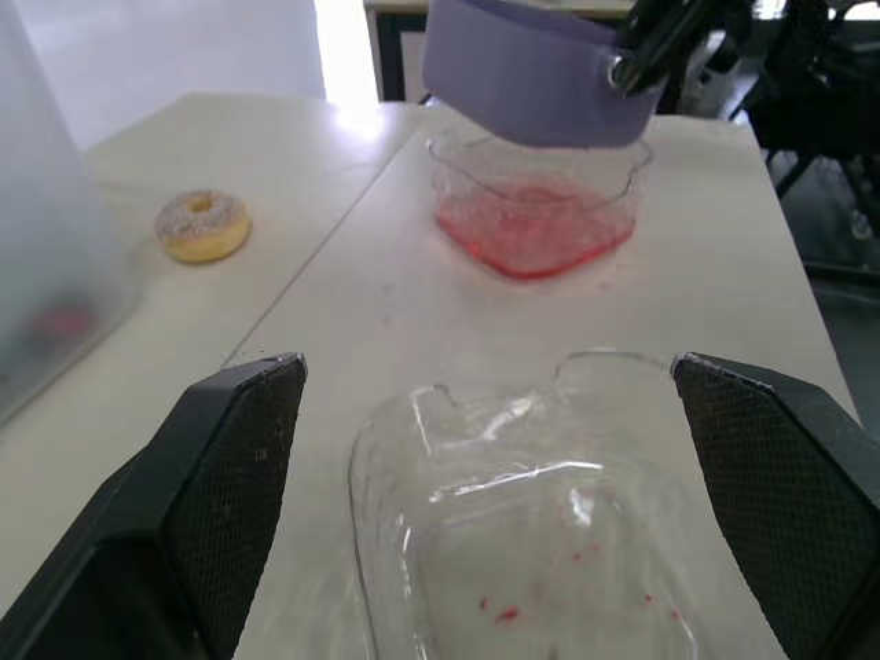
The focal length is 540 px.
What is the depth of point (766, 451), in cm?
7.3
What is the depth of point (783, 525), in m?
0.070
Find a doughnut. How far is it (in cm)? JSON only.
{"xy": [202, 226], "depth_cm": 43.9}
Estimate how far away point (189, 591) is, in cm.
5.9
